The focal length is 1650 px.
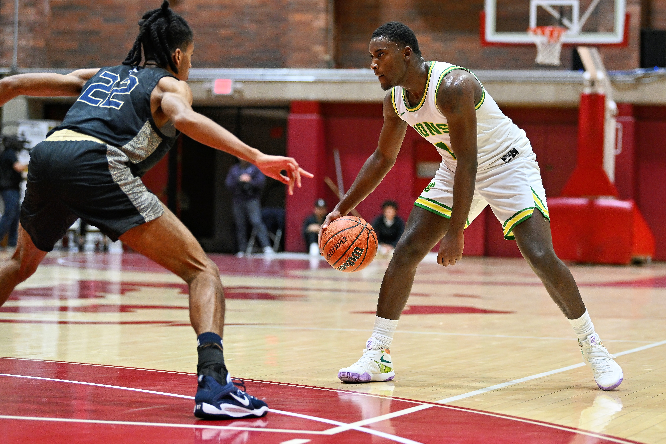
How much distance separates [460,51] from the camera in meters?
33.1

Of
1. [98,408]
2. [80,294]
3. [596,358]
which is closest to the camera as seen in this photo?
[98,408]

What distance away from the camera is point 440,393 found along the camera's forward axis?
7434mm

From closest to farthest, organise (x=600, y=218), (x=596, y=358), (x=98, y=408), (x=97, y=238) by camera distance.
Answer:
(x=98, y=408)
(x=596, y=358)
(x=600, y=218)
(x=97, y=238)

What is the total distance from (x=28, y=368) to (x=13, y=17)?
26583 millimetres

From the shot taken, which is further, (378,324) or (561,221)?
(561,221)

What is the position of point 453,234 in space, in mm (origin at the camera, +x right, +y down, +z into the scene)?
(561, 59, 7668)

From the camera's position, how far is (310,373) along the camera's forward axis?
27.3ft

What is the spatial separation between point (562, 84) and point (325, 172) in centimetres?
564

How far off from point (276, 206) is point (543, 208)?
2668cm

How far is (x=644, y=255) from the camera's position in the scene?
28969 mm

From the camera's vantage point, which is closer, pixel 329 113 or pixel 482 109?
pixel 482 109

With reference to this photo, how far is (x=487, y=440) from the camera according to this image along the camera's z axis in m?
5.72

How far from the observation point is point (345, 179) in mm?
34125

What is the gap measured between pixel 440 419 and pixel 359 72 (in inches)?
1016

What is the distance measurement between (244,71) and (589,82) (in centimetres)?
790

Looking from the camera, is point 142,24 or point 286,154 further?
point 286,154

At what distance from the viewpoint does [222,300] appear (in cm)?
663

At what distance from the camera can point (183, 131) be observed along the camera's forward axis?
20.6 feet

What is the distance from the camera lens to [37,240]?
7.07 meters

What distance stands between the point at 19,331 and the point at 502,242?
76.1ft

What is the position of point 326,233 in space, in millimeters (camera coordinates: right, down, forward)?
(-35, 63, 8586)

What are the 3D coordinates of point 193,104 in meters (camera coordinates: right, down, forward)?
(-2.88, -2.42, 33.97)
